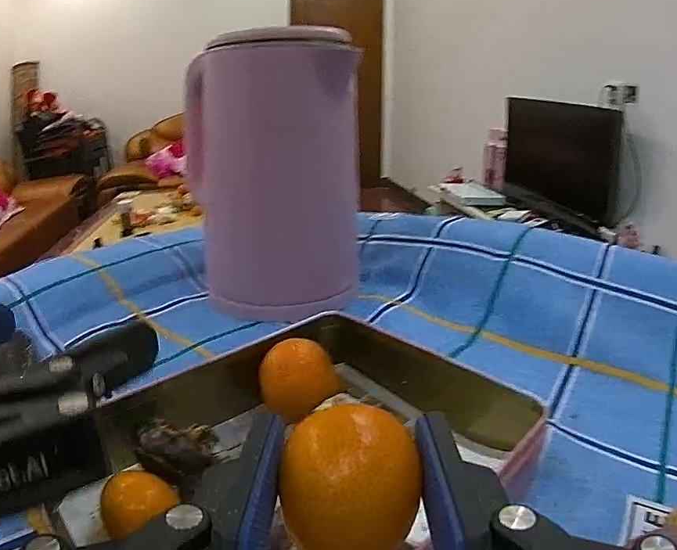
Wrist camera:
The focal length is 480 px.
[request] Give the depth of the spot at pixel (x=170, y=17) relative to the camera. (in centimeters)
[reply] 370.7 cm
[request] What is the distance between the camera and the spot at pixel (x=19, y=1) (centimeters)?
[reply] 326.3 cm
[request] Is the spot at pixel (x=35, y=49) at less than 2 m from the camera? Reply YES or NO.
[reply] NO
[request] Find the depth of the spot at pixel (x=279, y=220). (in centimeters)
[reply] 36.6 cm
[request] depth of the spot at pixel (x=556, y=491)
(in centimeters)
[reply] 20.5 cm
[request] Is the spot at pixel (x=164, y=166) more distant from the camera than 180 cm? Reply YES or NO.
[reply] YES
